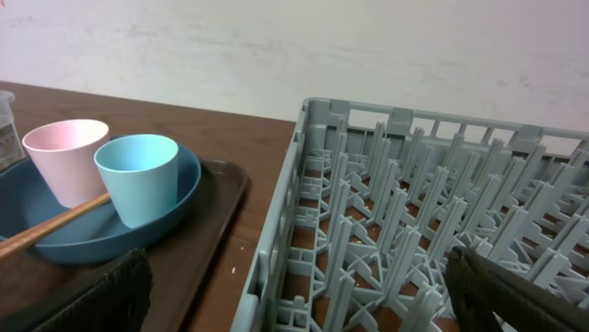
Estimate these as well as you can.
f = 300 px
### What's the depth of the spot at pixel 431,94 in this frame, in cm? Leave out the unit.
55.6

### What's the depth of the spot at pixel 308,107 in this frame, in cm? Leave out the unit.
43.3

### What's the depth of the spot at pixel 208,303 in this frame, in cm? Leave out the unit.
26.2

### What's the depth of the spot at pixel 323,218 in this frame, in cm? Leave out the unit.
35.1

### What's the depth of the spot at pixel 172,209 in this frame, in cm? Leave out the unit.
28.9

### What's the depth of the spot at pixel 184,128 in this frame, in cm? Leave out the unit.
55.2

